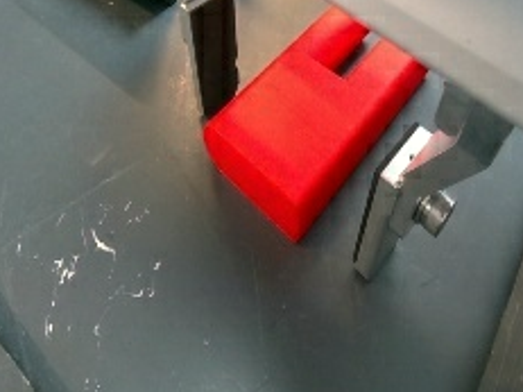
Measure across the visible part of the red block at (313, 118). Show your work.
True span ≈ 5.0 cm
Edges: (258, 75), (361, 156)
Apparent span = √((361 - 258)² + (156 - 75)²) = 131 px
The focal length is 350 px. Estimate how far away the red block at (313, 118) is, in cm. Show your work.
Depth = focal length · true span / apparent span = 350 · 5.0 / 131 = 13.4 cm
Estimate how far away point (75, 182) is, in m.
0.155
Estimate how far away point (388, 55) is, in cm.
15.3
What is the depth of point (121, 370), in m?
0.119
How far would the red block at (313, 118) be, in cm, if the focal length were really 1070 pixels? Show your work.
Depth = focal length · true span / apparent span = 1070 · 5.0 / 131 = 40.8 cm
